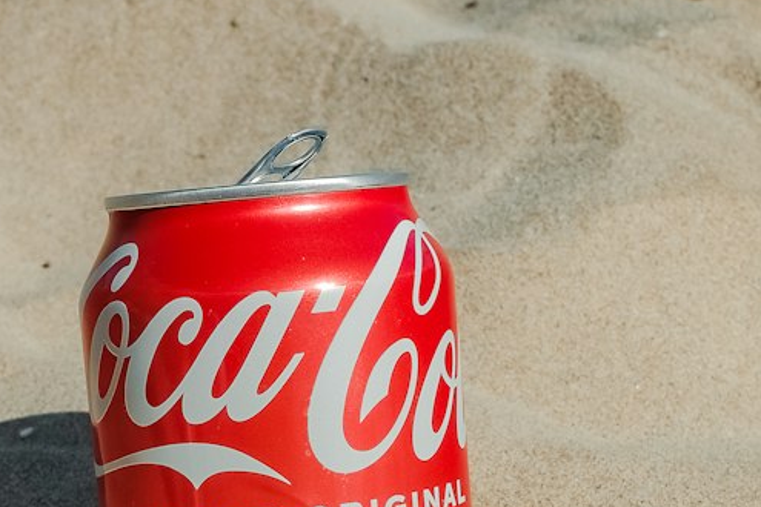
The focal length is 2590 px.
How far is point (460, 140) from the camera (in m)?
0.650
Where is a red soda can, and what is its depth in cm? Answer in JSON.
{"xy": [285, 490], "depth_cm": 44.8}
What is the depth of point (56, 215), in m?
0.648
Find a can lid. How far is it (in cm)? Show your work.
Location: (262, 180)
Opposite edges: (105, 205), (405, 177)
Span in pixels = √((405 − 105)² + (205 − 177)²) = 301 px
Real span ≈ 5.4 cm
Depth = focal length × real span / span in pixels = 2590 × 5.4 / 301 = 46.5 cm
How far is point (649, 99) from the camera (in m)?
0.642
